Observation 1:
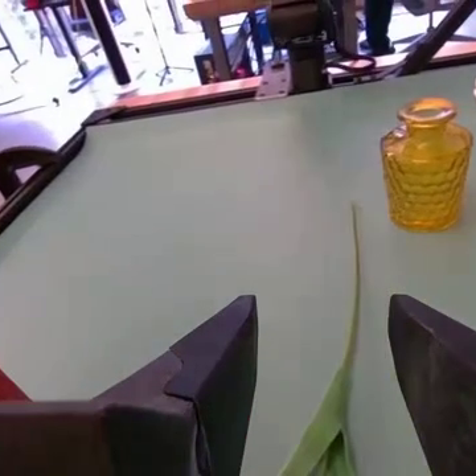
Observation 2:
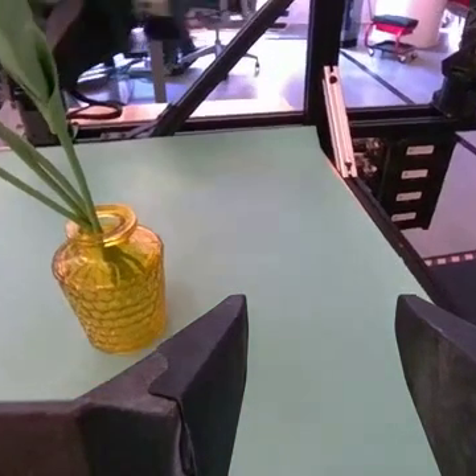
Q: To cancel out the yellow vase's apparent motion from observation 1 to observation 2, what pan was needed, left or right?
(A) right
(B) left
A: B
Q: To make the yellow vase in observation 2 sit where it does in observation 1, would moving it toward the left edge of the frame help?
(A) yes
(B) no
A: B
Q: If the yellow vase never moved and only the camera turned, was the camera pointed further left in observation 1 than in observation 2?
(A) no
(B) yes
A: B
